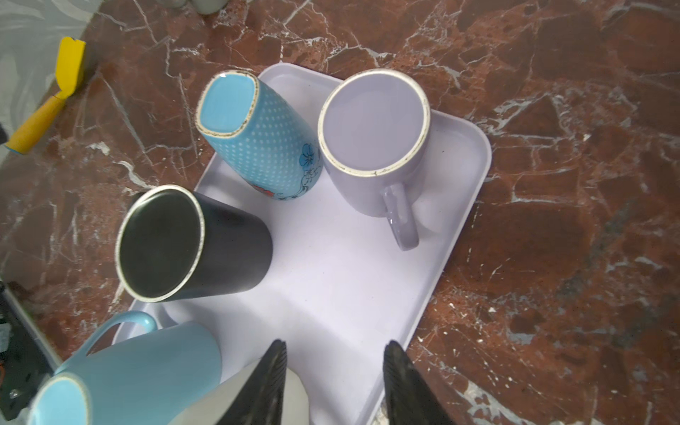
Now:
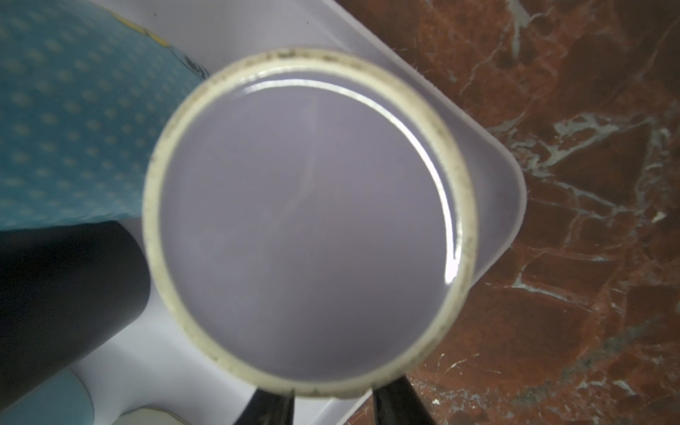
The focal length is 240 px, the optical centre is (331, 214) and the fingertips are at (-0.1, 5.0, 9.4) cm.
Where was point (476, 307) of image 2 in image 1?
[492, 222]
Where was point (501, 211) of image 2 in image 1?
[480, 155]
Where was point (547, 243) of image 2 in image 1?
[521, 169]
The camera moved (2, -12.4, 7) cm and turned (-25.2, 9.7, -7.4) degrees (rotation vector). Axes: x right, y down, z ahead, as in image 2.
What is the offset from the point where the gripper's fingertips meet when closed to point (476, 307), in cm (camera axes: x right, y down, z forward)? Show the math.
Same point in image 1: (492, 222)
Lens distortion: small
With the camera's turn undone = (492, 222) rotated by (25.2, -9.7, 7.4) degrees = (451, 134)
Shift in y = 134 - 307 = -173 px
Pixels from centre = 134 - 214 = -80 px
Depth = (focal length * move down - pixels from centre * move ahead) / shift = (240 * (-12.4) - (-80) * 7) / (-173) = (-2976 - (-560)) / (-173) = -2416 / (-173) = 14.0 cm
Right of the camera ~ 8.5 cm
Down from the camera ~ 5.1 cm
Offset = (right, down, depth) - fingertips = (8.5, 5.1, 14.0) - (-0.1, 5.0, 9.4) = (8.6, 0.1, 4.6) cm
Between the fingers? no
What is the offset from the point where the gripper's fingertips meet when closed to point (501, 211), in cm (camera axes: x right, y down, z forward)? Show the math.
Same point in image 1: (480, 155)
Lens distortion: small
With the camera's turn undone = (480, 155) rotated by (25.2, -9.7, 7.4) degrees = (466, 56)
Shift in y = 56 - 211 = -155 px
Pixels from centre = 56 - 214 = -158 px
Depth = (focal length * move down - pixels from centre * move ahead) / shift = (240 * (-12.4) - (-158) * 7) / (-155) = (-2976 - (-1106)) / (-155) = -1870 / (-155) = 12.1 cm
Right of the camera = (x - centre x) * depth / focal length = (501 - 331) * 12.1 / 240 = 8.6 cm
Down from the camera = (y - centre y) * depth / focal length = (211 - 214) * 12.1 / 240 = -0.2 cm
Offset = (right, down, depth) - fingertips = (8.6, -0.2, 12.1) - (-0.1, 5.0, 9.4) = (8.7, -5.2, 2.7) cm
Between the fingers? no
